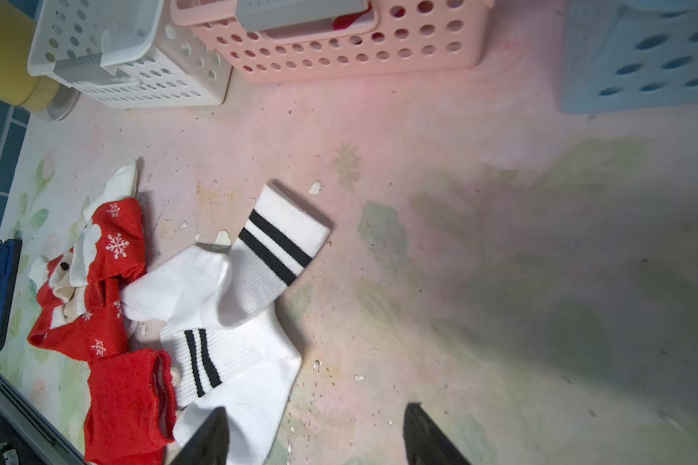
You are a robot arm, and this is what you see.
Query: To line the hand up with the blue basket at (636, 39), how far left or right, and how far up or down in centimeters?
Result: The move is 12.9cm right and 11.0cm up.
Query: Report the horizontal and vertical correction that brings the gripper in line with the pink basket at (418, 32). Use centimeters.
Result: Needs 6.5cm right and 12.4cm up to point at the pink basket at (418, 32).
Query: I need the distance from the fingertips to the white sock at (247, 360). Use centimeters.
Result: roughly 15.0cm
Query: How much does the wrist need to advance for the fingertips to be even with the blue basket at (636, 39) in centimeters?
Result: It's 7.4cm.
